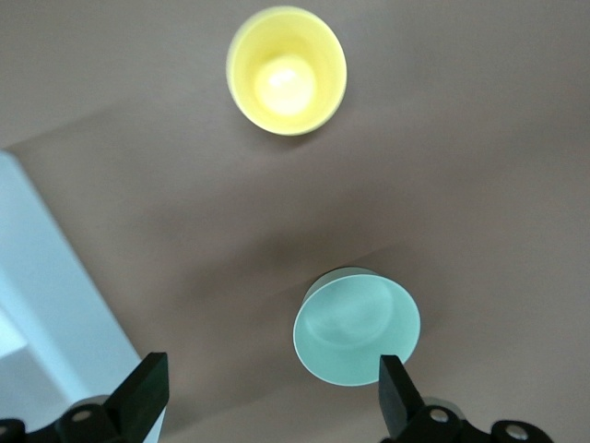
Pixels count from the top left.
How far does the surface at (224,139) sit from the surface at (102,311) (inches)? Leave out the unit.
8.3
What's the distance to the surface at (104,422) from the camera position (inches)? Leave out the unit.
3.9
Let me know the depth of the surface at (107,101). (in inches) Leave out the unit.
12.0
From the camera, how far is the surface at (540,293) (inches)? Leave out the unit.
15.5
Calculate the distance from the surface at (308,48) to the surface at (104,422). (in inches) Leave out the unit.
10.5
Which is nearer to the camera, would you say: the surface at (224,139) or the surface at (308,48)?
surface at (308,48)
What's the depth to the surface at (102,311) (inches)? Leave out the unit.
14.0
how far away is the surface at (174,95) from the camera in this shot
(in inches) Leave out the unit.
12.1
